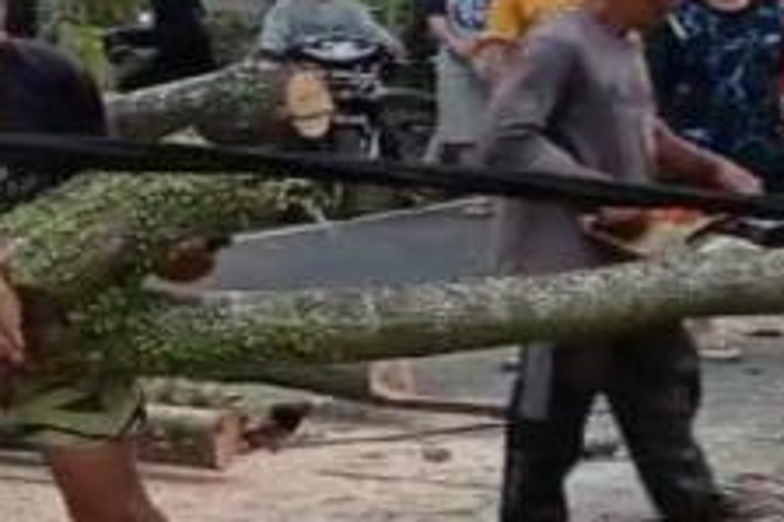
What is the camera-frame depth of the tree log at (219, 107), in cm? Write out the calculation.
Edges: (104, 101), (333, 101)
True size across the line of sight ~ 40.2 cm
Size in pixels = 333 - 104 = 229 px
Focal length ~ 3090 px
Depth = focal length * true size / size in pixels = 3090 * 40.2 / 229 = 542.4 cm
